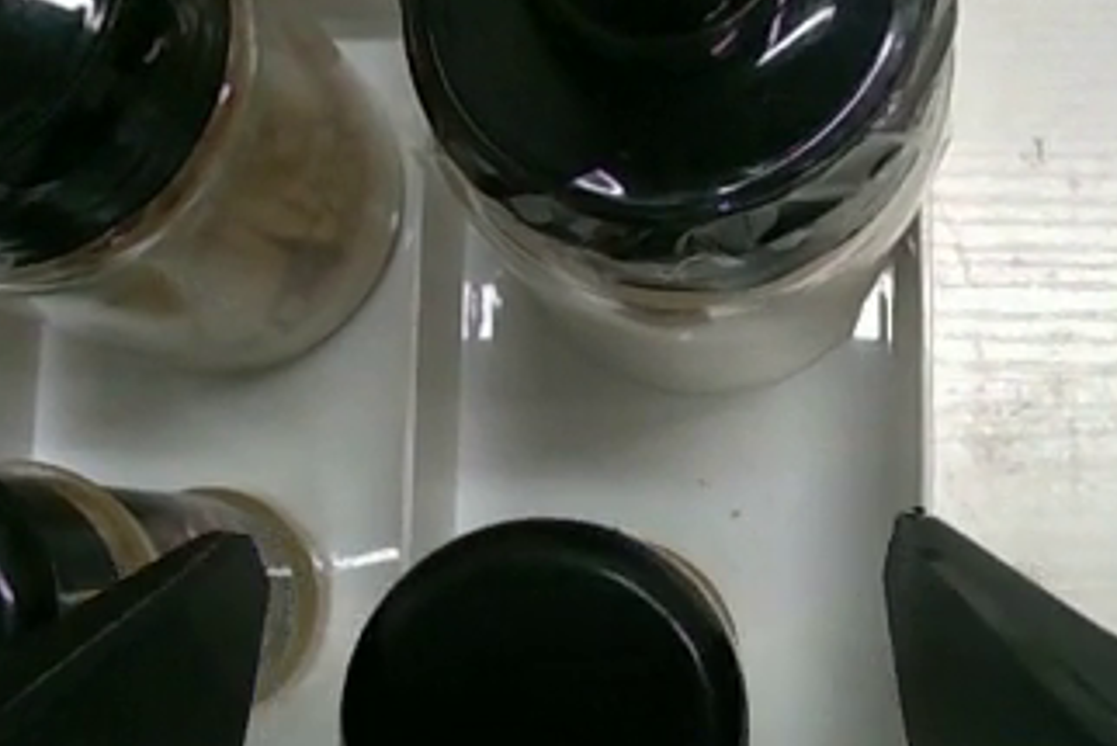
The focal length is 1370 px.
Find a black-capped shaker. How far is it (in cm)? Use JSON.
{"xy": [539, 726], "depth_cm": 13.4}
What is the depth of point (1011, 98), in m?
0.249
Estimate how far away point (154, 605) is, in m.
0.119
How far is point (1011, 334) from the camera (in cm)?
24.3
